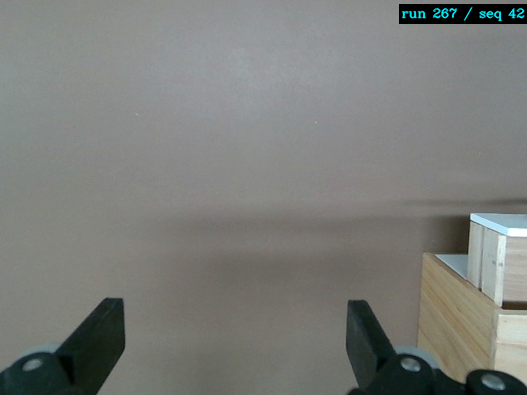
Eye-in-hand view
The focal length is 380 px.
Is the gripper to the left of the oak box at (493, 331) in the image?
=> Yep
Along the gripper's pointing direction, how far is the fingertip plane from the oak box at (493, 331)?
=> 22.8 cm
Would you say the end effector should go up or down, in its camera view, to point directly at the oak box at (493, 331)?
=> Down
